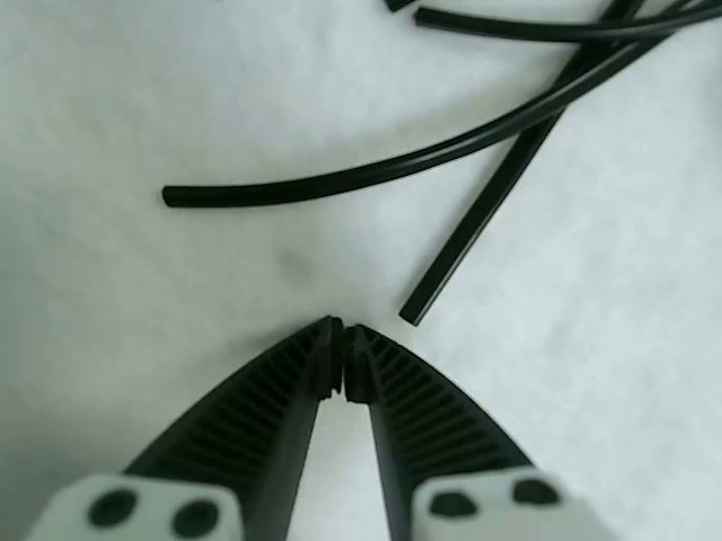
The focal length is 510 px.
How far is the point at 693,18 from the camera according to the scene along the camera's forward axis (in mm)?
110

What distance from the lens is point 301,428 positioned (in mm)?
108

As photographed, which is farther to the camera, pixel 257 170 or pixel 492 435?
pixel 257 170

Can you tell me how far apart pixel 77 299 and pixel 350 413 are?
3.11 inches

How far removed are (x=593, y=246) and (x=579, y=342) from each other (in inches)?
1.10

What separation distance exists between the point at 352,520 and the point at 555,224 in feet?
0.351

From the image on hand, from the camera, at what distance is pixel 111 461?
14.8 centimetres

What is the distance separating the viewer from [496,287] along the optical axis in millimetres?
138

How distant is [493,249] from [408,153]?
0.037m

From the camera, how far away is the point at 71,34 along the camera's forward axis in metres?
0.113

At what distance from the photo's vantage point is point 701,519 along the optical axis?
0.163 metres

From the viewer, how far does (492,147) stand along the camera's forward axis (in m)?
0.123

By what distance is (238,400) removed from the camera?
0.323 feet

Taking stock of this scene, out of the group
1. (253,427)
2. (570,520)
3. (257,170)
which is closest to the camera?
(570,520)

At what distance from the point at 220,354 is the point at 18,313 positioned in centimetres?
5.2

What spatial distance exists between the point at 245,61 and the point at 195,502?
91 mm

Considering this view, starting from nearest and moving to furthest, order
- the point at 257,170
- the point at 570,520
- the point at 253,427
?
1. the point at 570,520
2. the point at 253,427
3. the point at 257,170

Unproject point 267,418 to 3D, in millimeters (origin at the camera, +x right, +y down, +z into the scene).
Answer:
(-16, 29, 95)

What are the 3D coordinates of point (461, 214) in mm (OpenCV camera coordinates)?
(27, -12, 129)

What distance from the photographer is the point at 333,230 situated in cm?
12.8

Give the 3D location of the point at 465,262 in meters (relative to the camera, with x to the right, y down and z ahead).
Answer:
(0.029, 0.000, 0.135)

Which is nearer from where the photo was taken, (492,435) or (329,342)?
(492,435)
